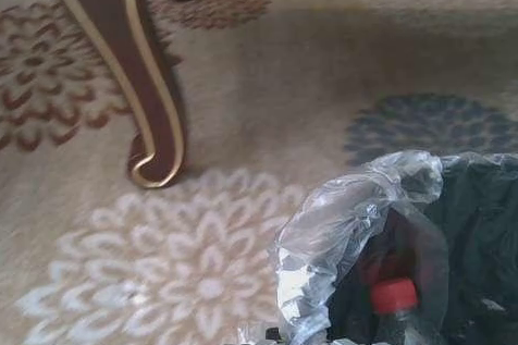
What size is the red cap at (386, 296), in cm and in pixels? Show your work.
True size ≈ 2.1 cm
Endpoints: (371, 299), (415, 292)
Size in pixels = √((415 − 371)² + (299 − 292)²) = 45 px
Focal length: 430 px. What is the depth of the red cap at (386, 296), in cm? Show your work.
Distance = focal length × true size ÷ size in pixels = 430 × 2.1 ÷ 45 = 20.1 cm
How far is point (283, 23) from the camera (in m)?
1.04
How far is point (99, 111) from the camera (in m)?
0.78
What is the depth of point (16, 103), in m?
0.78
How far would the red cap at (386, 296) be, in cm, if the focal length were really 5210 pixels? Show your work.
Distance = focal length × true size ÷ size in pixels = 5210 × 2.1 ÷ 45 = 243.1 cm
